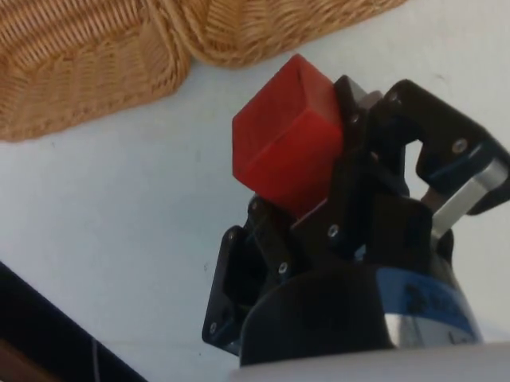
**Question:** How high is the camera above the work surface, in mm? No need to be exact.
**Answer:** The camera is at 374 mm.

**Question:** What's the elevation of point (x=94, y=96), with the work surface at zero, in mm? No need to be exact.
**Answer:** It's 56 mm up.

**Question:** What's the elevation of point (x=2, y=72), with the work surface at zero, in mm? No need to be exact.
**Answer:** Its height is 19 mm.

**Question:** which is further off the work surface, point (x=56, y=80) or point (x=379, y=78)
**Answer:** It's point (x=56, y=80).

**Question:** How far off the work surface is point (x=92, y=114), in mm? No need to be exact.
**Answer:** It's 66 mm up.

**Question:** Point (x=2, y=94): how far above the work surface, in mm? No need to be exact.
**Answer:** Its height is 36 mm.

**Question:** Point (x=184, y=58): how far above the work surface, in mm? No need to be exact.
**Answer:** Its height is 68 mm.

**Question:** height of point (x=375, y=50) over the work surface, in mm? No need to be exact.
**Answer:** Its height is 0 mm.

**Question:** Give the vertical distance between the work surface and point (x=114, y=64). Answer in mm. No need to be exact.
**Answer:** Its height is 30 mm.

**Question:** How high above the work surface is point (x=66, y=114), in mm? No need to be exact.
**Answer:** It's 64 mm up.

